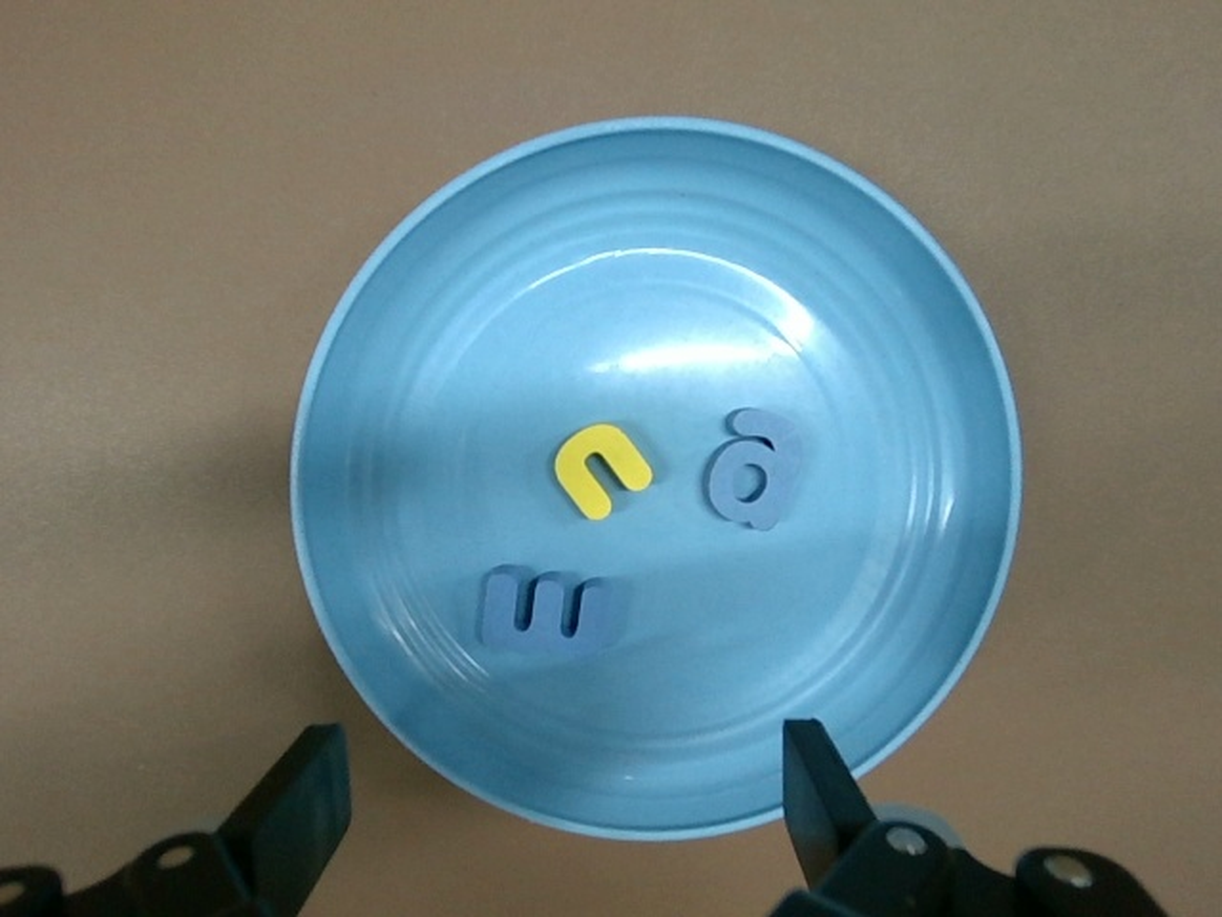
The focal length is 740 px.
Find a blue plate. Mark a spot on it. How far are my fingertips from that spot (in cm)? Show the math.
Where the fingertips would meet: pixel (566, 730), depth: about 16.4 cm
Blue plate: pixel (673, 325), depth: about 21.3 cm
Ahead = object depth - fingertip depth = 21.3 - 16.4 = 4.9 cm
Right of the fingertips: about 2.7 cm
Down from the fingertips: about -9.9 cm
Distance = sqrt(ahead^2 + right^2 + down^2) = sqrt(4.9^2 + 2.7^2 + (-9.9)^2) = 11.4 cm
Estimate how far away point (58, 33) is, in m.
0.204
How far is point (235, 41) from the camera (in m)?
0.205
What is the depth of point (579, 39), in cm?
20.8
